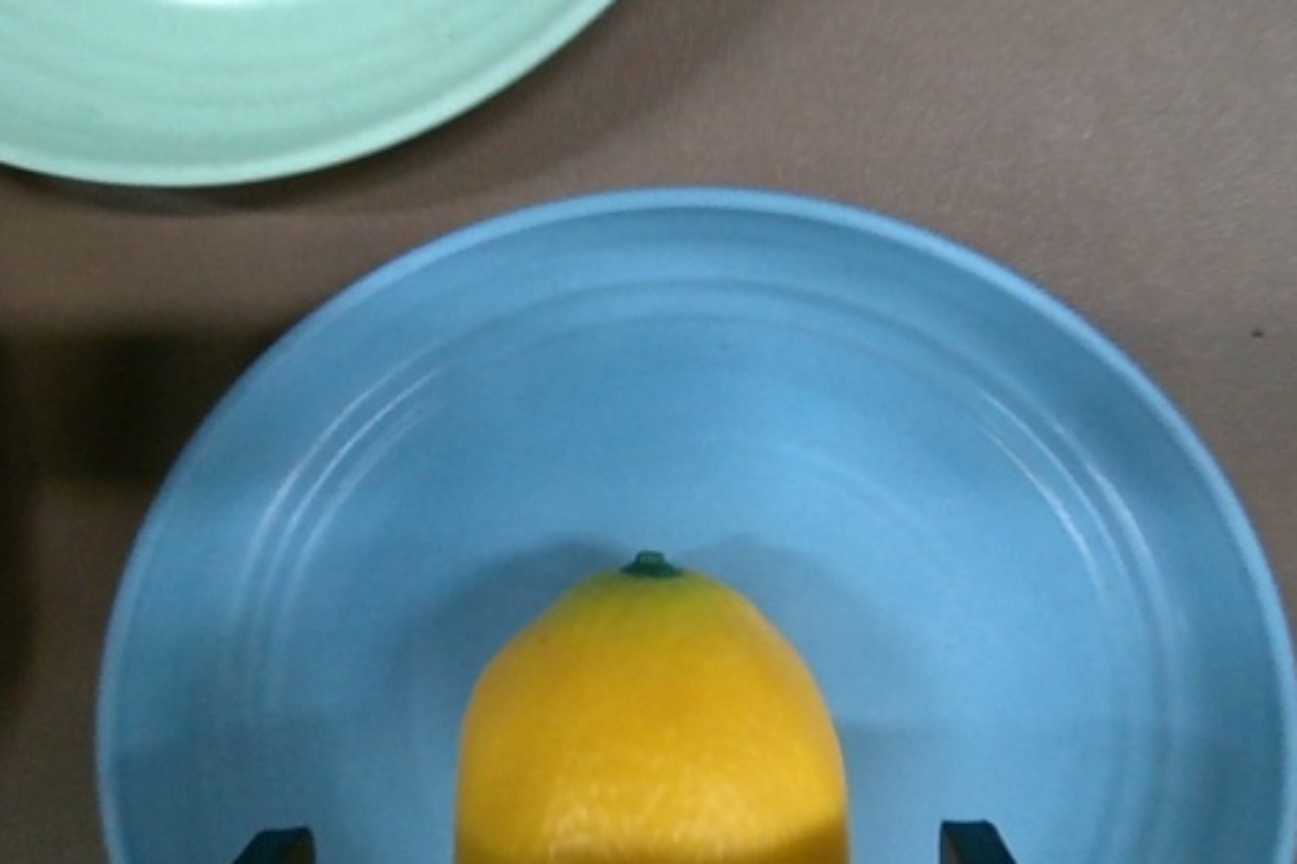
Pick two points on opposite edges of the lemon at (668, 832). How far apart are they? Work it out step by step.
True size ≈ 5.6 cm
Edges: (456, 832), (848, 832)
Size in pixels = 848 - 456 = 392 px
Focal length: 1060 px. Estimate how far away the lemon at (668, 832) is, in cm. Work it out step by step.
Depth = focal length · true size / size in pixels = 1060 · 5.6 / 392 = 15.1 cm
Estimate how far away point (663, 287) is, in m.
0.172
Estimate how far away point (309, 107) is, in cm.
15.9
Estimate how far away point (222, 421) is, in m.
0.171
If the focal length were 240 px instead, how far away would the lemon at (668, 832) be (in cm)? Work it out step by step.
Depth = focal length · true size / size in pixels = 240 · 5.6 / 392 = 3.4 cm
